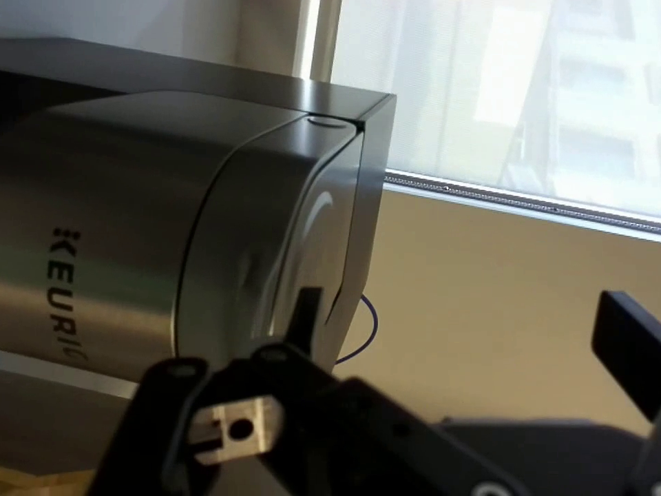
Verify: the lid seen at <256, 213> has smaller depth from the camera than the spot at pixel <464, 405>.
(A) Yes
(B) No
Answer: (A)
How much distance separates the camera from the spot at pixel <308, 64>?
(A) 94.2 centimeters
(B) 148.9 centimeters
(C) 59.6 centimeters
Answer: (A)
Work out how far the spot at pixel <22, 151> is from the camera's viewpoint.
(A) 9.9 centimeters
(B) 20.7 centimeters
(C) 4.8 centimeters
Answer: (B)
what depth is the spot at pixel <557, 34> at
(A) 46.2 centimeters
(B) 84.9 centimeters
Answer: (B)
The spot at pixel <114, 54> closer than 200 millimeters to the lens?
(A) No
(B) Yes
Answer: (A)
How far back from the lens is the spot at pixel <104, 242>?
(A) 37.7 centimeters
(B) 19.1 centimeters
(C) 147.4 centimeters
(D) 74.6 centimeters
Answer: (B)
